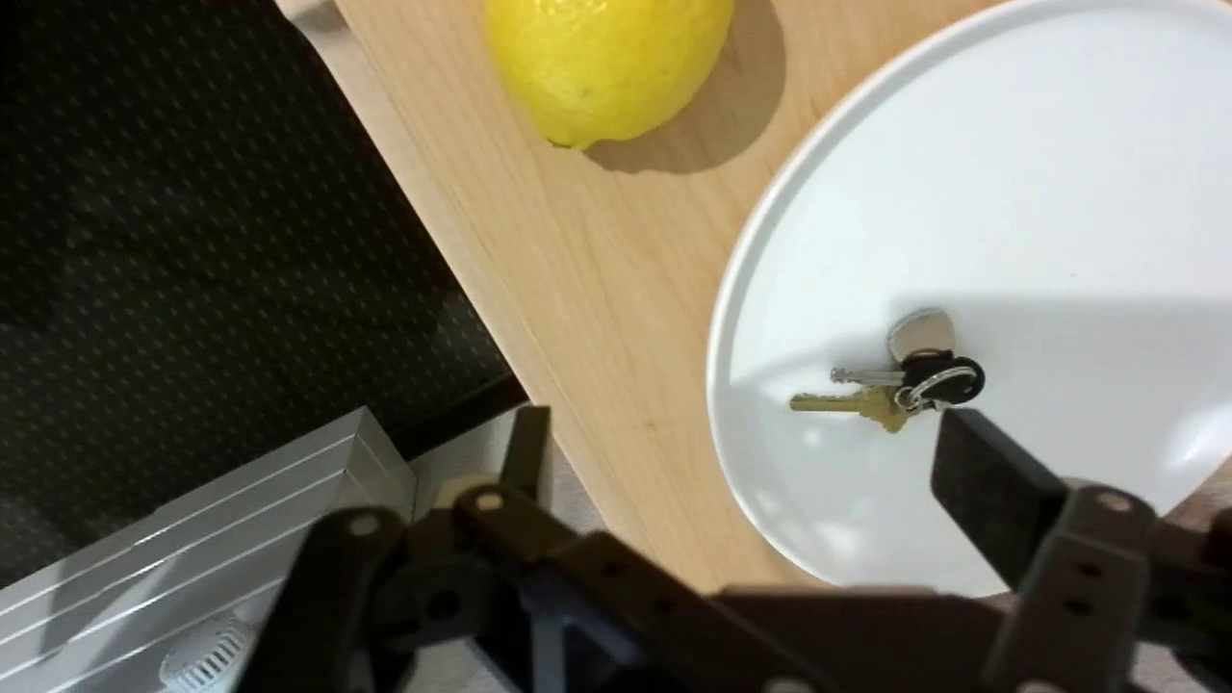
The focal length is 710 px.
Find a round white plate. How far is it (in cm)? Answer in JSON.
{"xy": [1001, 230], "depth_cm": 28.0}
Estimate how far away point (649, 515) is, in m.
0.316
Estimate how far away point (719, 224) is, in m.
0.264
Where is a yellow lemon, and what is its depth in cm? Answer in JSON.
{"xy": [612, 62], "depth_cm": 18.7}
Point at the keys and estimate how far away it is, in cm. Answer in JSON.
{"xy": [890, 377], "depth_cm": 28.5}
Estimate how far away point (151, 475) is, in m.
1.066
